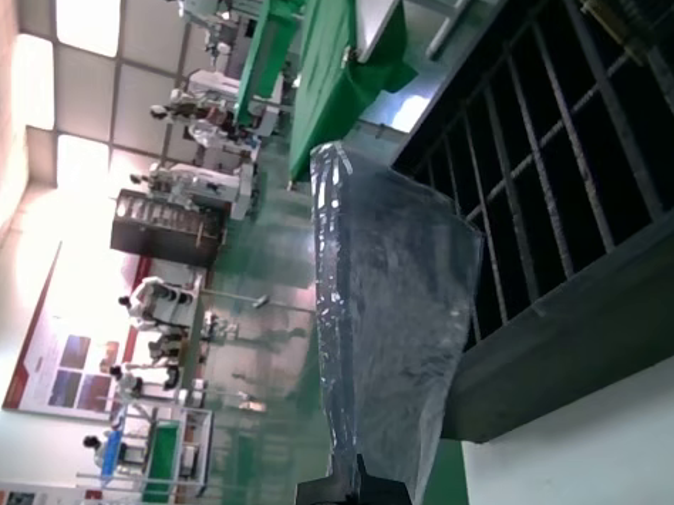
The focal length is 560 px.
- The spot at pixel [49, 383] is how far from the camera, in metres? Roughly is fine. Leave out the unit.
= 7.36
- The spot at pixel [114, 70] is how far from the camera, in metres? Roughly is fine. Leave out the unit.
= 7.24
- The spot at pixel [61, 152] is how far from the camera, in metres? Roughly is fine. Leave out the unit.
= 8.20
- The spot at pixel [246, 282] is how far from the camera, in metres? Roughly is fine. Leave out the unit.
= 6.48
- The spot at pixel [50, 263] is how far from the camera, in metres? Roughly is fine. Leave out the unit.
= 8.07
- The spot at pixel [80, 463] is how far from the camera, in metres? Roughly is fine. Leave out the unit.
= 7.02
